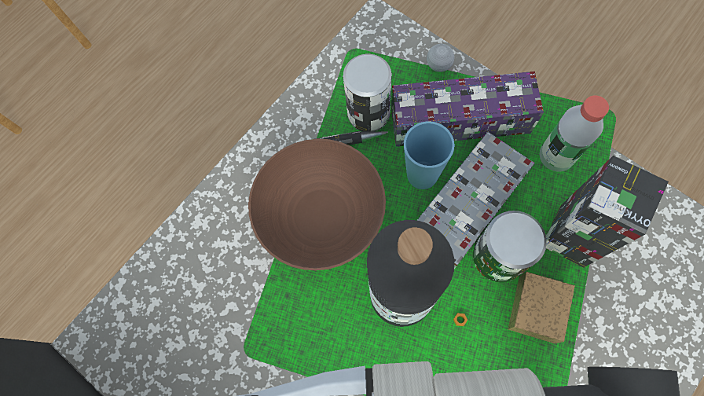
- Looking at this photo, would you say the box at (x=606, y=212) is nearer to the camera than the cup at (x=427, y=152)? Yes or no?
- Yes.
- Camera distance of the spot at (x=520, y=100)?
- 78.4 cm.
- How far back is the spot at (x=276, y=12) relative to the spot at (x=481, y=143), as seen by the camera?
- 117.8 cm.
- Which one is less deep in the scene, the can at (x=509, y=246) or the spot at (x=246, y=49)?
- The can at (x=509, y=246).
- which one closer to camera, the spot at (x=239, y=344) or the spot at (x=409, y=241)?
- The spot at (x=409, y=241).
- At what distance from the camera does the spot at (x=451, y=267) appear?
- 54.7 cm.
